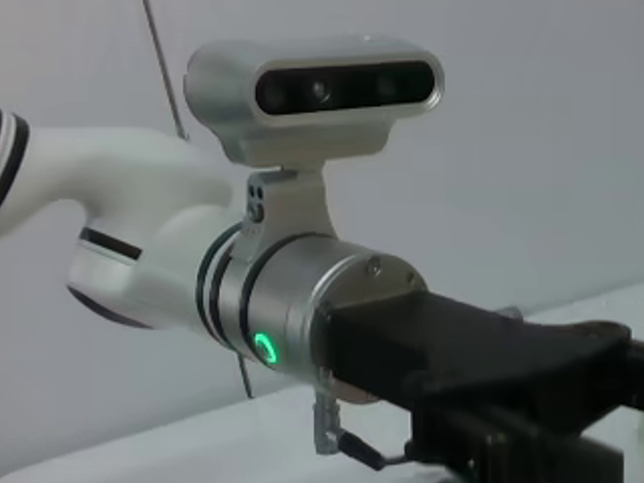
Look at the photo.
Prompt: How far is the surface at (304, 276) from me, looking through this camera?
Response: 17.8 in

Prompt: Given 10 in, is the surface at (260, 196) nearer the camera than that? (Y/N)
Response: N

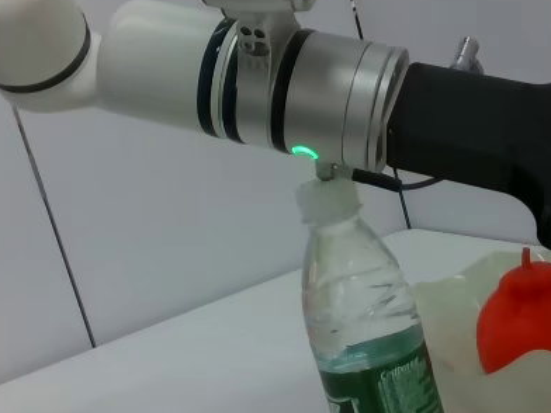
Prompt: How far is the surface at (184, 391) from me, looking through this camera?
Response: 27.8 in

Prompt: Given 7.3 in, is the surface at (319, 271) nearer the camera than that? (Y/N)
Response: N

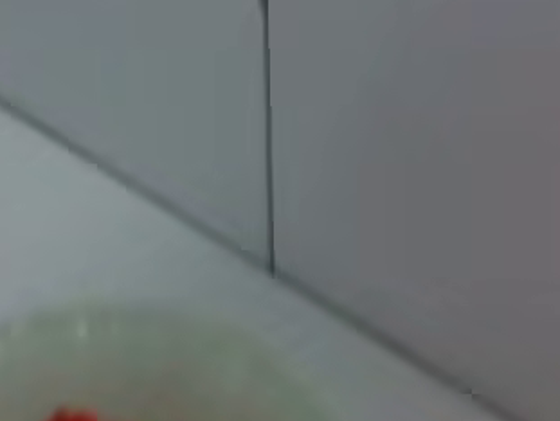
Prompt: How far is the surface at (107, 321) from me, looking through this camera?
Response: 20.3 in

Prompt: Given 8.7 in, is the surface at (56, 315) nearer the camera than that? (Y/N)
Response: N

